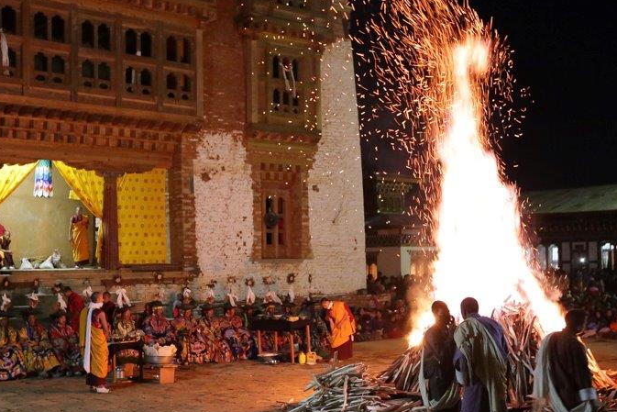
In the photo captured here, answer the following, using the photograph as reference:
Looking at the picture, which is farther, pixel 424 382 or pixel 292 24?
pixel 292 24

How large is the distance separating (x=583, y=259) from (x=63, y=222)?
21030mm

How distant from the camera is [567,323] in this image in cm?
743

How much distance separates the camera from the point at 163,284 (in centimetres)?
1773

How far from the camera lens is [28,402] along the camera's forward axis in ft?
37.6

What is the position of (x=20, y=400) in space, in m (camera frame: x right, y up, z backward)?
(-4.52, -3.05, -11.63)

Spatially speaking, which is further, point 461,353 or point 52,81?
point 52,81

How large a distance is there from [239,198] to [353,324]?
5082mm

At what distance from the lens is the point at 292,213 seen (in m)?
20.8

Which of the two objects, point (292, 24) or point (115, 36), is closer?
point (115, 36)

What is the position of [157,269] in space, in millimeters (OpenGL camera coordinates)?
(-3669, -1535, -18092)

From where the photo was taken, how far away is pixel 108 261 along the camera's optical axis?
57.1 ft

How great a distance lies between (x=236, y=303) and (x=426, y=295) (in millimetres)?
8300

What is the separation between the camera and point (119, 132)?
17403 millimetres

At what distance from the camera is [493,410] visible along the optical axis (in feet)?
24.4

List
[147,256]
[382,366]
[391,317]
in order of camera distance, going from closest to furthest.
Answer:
1. [382,366]
2. [147,256]
3. [391,317]

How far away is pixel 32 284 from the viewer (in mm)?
15668

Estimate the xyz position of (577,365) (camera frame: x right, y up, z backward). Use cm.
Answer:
(256, -152, -716)

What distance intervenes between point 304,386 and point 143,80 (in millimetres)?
8832

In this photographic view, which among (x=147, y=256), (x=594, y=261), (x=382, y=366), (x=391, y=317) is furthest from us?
(x=594, y=261)

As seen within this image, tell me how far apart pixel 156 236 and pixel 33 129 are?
4048 millimetres

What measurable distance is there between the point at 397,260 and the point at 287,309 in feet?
53.8

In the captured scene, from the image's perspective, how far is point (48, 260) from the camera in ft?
61.6
